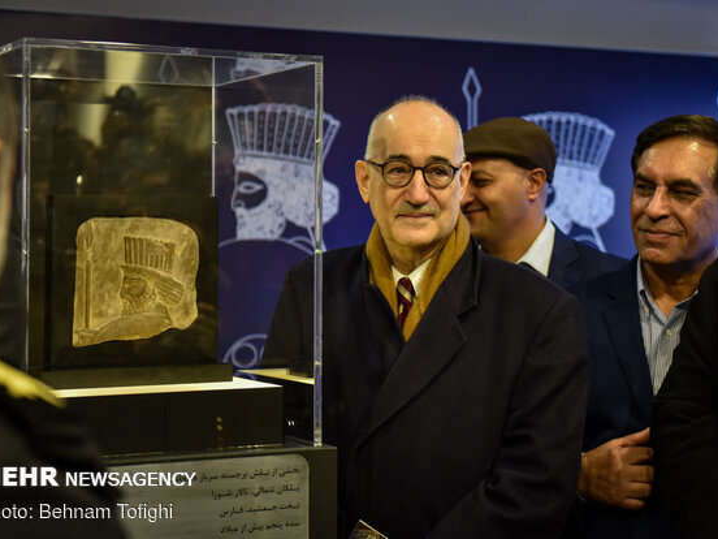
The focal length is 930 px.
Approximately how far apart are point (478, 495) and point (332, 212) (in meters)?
1.79

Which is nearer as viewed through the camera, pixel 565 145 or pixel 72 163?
pixel 72 163

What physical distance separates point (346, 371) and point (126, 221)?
598 mm

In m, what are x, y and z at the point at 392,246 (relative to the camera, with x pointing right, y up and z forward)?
(0.07, 0.05, 2.03)

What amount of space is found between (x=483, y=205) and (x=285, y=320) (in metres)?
1.33

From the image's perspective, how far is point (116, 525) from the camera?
69cm

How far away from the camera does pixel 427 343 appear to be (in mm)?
1883

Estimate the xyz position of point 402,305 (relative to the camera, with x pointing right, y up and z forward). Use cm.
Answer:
(9, -8, 201)

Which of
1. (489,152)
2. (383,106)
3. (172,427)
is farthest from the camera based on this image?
(383,106)

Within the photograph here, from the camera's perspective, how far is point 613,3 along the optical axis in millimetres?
3891

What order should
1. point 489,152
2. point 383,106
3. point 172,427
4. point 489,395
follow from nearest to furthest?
point 172,427
point 489,395
point 489,152
point 383,106

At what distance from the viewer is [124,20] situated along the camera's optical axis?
315 cm

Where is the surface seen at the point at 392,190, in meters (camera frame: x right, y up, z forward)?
(0.07, 0.17, 1.99)

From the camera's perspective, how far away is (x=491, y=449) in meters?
1.82

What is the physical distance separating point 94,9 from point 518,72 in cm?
159

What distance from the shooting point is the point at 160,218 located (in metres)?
1.57

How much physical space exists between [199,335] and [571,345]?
744 millimetres

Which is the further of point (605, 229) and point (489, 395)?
point (605, 229)

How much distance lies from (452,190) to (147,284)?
28.7 inches

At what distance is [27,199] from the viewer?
1.49 meters

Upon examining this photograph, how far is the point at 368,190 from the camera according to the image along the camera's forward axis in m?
2.10

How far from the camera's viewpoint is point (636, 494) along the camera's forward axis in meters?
2.04

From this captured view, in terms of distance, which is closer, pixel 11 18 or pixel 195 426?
pixel 195 426
